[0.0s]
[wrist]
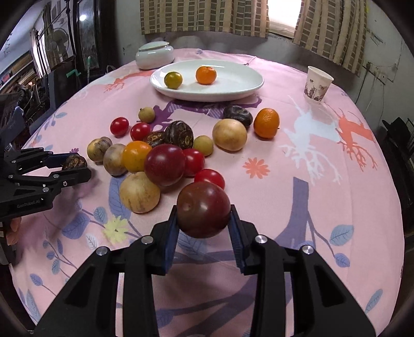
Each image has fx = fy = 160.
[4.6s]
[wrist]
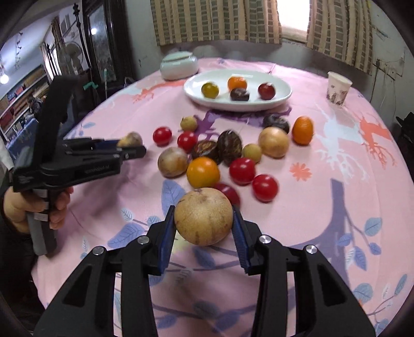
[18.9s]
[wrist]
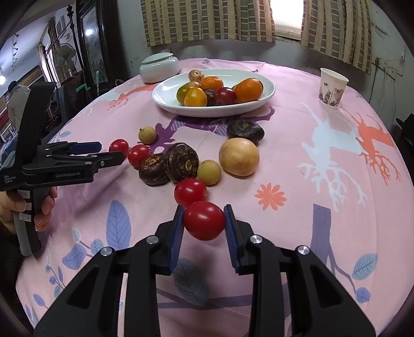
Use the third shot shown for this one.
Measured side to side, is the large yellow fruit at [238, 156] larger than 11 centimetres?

no

